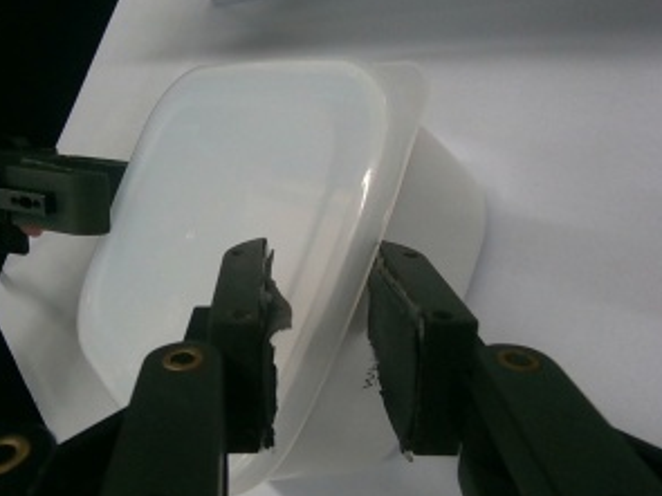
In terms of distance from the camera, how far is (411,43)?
0.656ft

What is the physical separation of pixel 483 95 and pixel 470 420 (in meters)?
0.129

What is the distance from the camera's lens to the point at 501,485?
67 mm

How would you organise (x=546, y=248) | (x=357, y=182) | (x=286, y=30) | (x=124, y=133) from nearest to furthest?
(x=357, y=182)
(x=546, y=248)
(x=286, y=30)
(x=124, y=133)

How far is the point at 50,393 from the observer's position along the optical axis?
1.024 feet

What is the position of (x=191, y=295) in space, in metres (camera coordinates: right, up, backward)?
(-0.036, -0.012, -0.125)

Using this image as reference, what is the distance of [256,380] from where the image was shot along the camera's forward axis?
0.072 metres

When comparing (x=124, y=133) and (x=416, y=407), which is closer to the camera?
(x=416, y=407)

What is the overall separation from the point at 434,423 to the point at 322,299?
0.027 metres

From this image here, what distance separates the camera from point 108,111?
39.2 cm

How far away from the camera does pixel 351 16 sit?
22.8cm

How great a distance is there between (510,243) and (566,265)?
0.017 metres

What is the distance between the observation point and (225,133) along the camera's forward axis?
0.445 ft

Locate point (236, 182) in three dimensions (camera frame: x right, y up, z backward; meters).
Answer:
(-0.024, 0.016, -0.121)

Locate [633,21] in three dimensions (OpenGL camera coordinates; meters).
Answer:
(0.086, 0.065, -0.149)

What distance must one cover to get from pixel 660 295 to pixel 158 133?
15.9cm

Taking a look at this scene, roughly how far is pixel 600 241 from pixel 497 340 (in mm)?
38

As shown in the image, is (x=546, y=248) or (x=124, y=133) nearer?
(x=546, y=248)

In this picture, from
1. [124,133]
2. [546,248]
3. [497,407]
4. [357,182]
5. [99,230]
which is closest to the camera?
[497,407]

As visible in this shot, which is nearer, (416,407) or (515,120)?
(416,407)

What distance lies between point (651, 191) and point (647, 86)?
31 millimetres

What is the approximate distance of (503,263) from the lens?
152 mm

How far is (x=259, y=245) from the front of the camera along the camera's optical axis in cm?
9.4
